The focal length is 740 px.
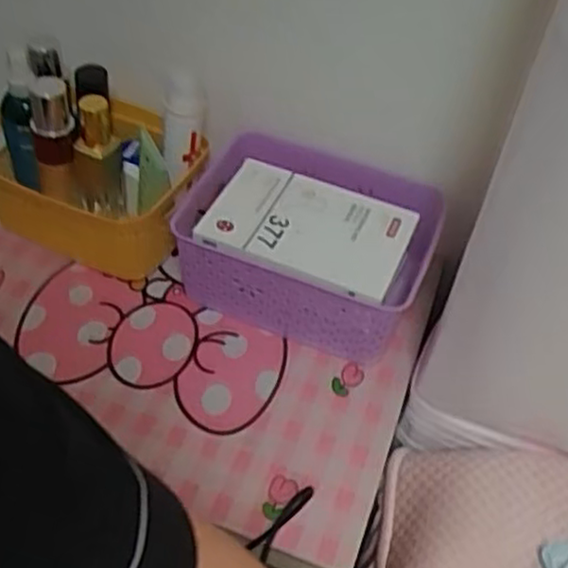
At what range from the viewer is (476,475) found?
65.0cm

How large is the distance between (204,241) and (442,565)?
1.142 ft

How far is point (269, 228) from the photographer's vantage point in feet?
2.339

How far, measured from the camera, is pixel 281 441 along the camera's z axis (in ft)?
2.213

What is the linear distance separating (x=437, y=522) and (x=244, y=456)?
17.5cm

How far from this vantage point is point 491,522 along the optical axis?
0.612 meters

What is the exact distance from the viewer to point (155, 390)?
0.703m

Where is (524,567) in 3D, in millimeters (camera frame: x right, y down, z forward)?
(188, 221, 583)

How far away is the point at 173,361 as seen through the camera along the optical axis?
72.8cm

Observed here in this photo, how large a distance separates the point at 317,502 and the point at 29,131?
45.0 cm

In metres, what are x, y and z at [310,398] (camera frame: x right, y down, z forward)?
(0.025, 0.110, 0.709)

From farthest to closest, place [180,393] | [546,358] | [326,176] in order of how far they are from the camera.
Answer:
1. [326,176]
2. [180,393]
3. [546,358]

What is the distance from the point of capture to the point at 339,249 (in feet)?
2.318

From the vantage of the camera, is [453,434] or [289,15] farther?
[289,15]

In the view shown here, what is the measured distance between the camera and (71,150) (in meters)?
0.746

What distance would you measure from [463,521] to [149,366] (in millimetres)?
321

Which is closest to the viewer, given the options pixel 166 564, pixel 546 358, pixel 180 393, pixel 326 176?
pixel 166 564

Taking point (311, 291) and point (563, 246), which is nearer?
point (563, 246)

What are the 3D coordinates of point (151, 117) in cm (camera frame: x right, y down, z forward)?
(-14.6, -18.4, 81.1)

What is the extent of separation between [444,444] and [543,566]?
169 mm

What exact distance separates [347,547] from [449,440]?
17.3 cm

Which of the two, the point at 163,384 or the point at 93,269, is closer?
the point at 163,384

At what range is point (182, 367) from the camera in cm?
72.3
